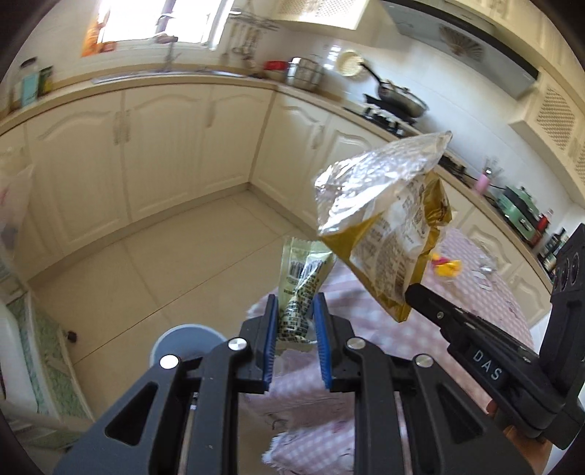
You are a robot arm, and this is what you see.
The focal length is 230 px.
How far does the camera sit from the point at 189,321? Tell me briefly. 809 millimeters or so.
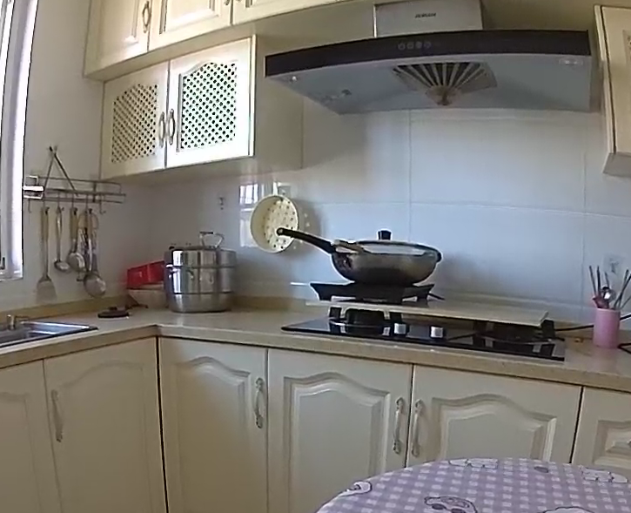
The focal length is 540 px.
How far does the camera sit from the point at 174,231? Tell me briefly. 2296 millimeters or so.
